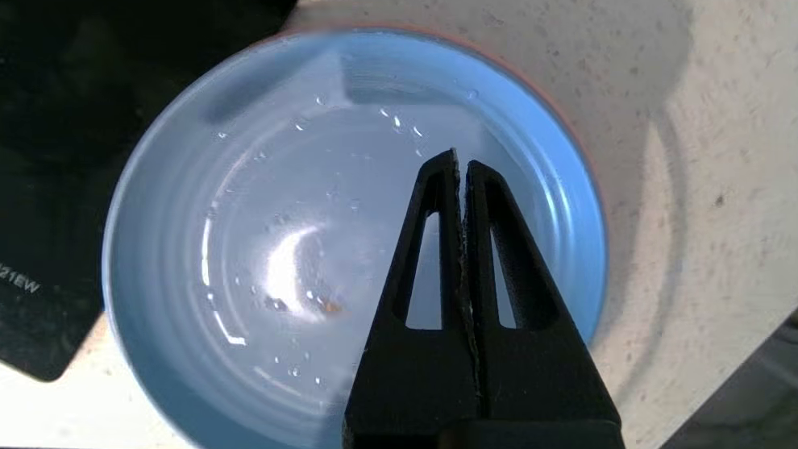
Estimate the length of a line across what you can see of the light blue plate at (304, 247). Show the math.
True size ≈ 19.0 cm
Edge pixels: (118, 335), (562, 126)
Size in pixels = √((562 - 118)² + (335 - 126)²) = 491 px
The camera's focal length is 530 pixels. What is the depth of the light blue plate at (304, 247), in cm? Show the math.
Distance = focal length × true size / size in pixels = 530 × 19.0 / 491 = 20.5 cm
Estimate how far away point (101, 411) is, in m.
0.257
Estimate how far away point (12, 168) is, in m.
0.215
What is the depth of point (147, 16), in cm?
20.2
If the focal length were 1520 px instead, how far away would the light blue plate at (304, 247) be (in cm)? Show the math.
Distance = focal length × true size / size in pixels = 1520 × 19.0 / 491 = 58.8 cm
